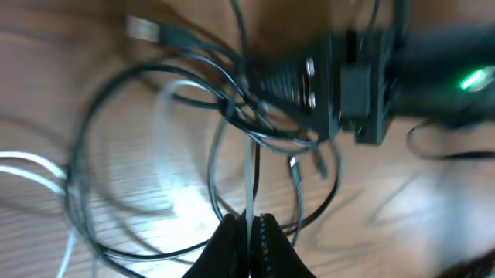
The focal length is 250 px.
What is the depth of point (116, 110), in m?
0.193
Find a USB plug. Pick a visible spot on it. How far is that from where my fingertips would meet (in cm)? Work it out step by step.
Where the fingertips would meet: pixel (246, 228), depth ≈ 9.5 cm
USB plug: pixel (143, 28), depth ≈ 19.3 cm
Forward = object depth − fingertip depth = 19.3 − 9.5 = 9.8 cm
Right of the fingertips ≈ -8.1 cm
Down from the fingertips ≈ -12.0 cm
Total distance = √(forward² + right² + down²) = √(9.8² + (-8.1)² + (-12.0)²) = 17.5 cm
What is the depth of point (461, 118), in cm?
13.7
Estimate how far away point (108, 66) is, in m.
0.187
